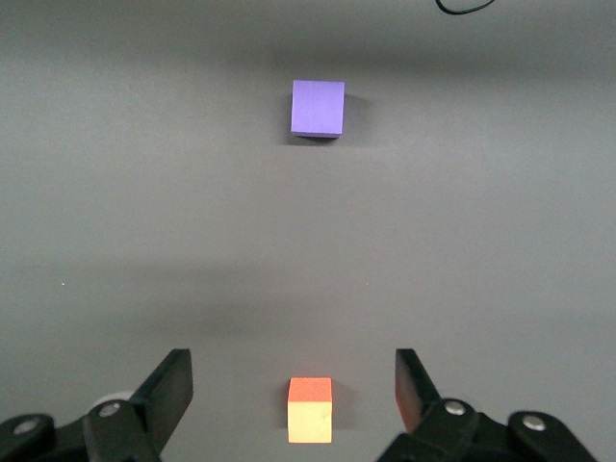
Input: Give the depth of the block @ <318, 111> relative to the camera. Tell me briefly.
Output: About 446 mm from the camera.
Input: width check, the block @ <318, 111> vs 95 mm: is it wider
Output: No
